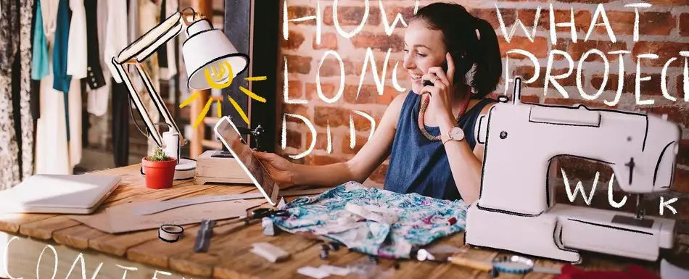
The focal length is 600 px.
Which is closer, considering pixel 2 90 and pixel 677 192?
pixel 677 192

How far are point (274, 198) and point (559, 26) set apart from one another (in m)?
1.22

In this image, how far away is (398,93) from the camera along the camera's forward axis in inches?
98.4

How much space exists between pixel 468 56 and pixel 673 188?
2.80ft

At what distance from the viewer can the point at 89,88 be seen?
12.0 ft

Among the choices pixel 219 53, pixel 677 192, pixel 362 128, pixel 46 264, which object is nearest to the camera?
pixel 46 264

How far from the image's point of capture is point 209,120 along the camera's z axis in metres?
3.98

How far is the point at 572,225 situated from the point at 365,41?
141 centimetres

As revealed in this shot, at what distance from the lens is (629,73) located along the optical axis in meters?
2.09

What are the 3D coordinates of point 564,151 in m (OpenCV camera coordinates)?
(0.48, 0.03, 1.33)

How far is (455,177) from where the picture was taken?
1854 mm

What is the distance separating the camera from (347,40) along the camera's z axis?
101 inches

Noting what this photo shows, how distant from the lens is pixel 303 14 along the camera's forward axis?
2.67 m

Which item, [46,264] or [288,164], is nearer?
[46,264]

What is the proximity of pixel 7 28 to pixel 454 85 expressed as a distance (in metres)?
2.51

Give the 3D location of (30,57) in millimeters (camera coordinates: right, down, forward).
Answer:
(-1766, -460, 3396)

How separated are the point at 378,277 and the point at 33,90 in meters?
2.97

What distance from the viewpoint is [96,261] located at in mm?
1398

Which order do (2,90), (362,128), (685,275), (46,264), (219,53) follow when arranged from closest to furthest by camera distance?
1. (685,275)
2. (46,264)
3. (219,53)
4. (362,128)
5. (2,90)

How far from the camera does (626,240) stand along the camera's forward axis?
1283 millimetres

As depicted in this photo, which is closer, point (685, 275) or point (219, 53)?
point (685, 275)

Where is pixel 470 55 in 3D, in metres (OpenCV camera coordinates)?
(0.44, -0.30, 2.13)

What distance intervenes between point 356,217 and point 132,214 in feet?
1.92
